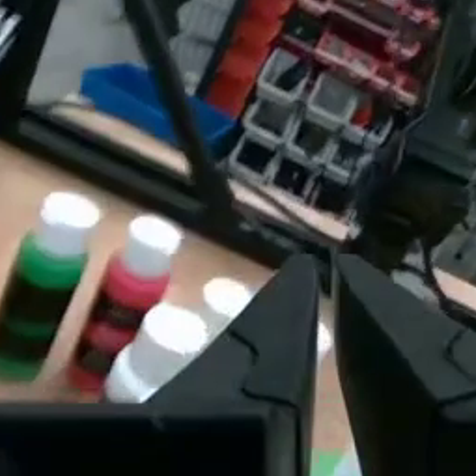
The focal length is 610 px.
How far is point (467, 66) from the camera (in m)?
0.42
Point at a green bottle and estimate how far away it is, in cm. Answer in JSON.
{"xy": [55, 249], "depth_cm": 28.4}
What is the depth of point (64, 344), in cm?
34.6
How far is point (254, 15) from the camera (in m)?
2.42
